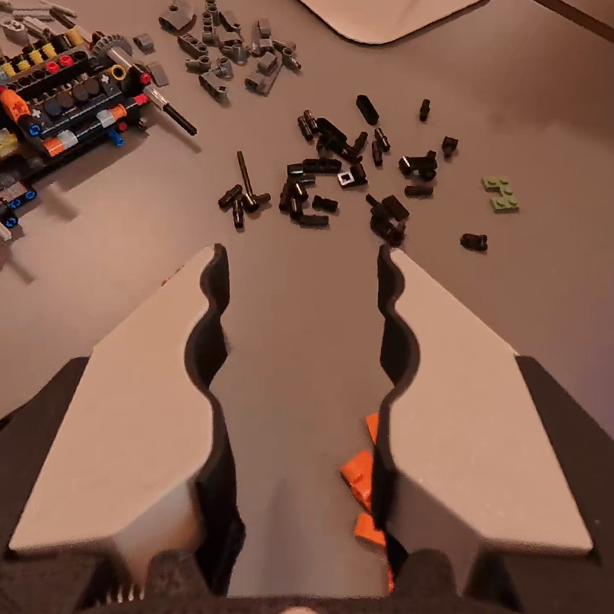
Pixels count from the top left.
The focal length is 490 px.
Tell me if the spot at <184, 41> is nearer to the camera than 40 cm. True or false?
True.
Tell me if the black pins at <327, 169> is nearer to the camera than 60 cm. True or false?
True.
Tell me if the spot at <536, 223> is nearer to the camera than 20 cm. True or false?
False.
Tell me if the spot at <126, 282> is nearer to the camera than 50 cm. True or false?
True.
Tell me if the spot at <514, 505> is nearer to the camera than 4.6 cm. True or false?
False.
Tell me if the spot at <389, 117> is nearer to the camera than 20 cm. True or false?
False.
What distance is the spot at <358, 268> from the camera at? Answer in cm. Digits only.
26.0
